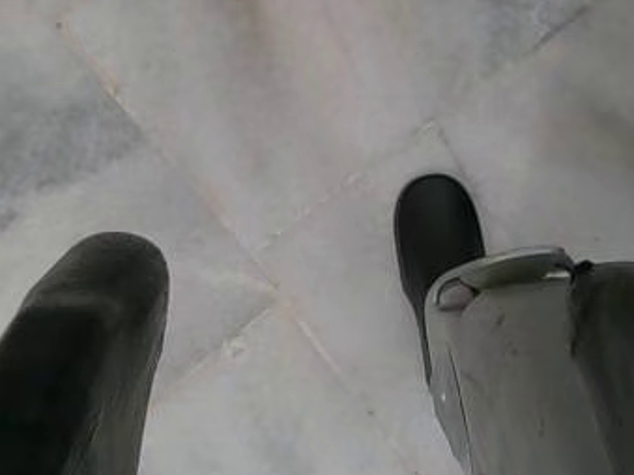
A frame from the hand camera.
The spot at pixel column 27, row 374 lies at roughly seven centimetres from the camera.
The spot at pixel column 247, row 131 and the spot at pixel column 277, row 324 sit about seventeen centimetres from each other.
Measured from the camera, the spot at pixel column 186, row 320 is sixty-six centimetres away.
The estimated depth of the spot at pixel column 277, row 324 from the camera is sixty-six centimetres.
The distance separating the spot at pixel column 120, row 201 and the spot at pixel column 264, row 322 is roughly sixteen centimetres.
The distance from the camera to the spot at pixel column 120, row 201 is sixty-six centimetres.
